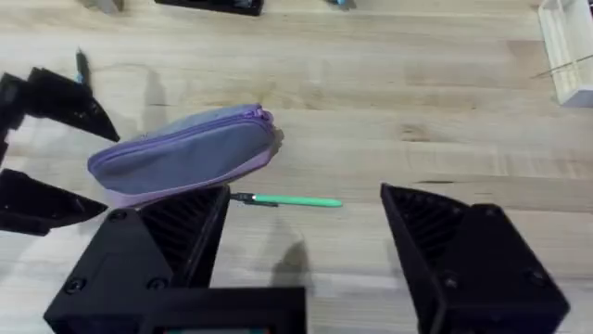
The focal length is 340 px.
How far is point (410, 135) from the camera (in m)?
0.474
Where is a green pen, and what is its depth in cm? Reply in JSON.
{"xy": [250, 199], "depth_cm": 43.7}
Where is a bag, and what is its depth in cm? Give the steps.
Position in the image: (213, 147)
Endpoints: (96, 177), (275, 132)
Span in pixels = √((275 − 96)² + (177 − 132)²) = 185 px
Actual span ≈ 21.3 cm
Depth = focal length × actual span / span in pixels = 340 × 21.3 / 185 = 39.1 cm
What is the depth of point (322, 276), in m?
0.409
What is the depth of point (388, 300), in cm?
39.7
